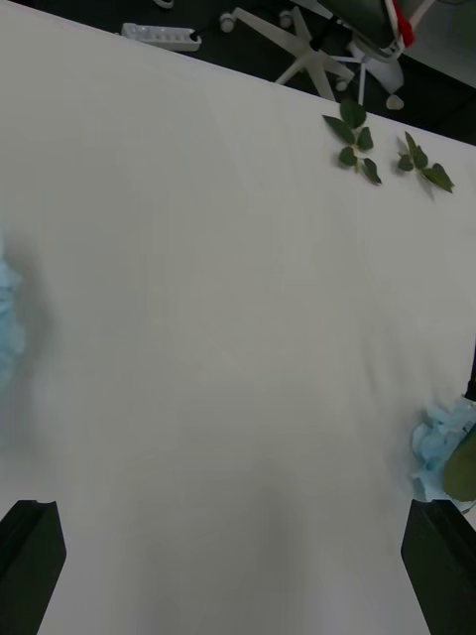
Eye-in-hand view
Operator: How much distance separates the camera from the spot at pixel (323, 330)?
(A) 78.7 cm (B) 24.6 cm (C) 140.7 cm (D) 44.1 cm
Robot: D
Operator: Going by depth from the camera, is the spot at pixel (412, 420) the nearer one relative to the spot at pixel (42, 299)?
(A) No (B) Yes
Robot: A
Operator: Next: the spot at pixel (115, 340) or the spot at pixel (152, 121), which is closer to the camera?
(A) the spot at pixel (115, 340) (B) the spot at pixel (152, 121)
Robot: A
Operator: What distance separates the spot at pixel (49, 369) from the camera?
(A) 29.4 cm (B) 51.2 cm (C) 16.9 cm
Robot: A
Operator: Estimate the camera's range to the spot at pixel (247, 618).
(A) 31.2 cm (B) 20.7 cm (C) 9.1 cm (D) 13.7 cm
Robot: A
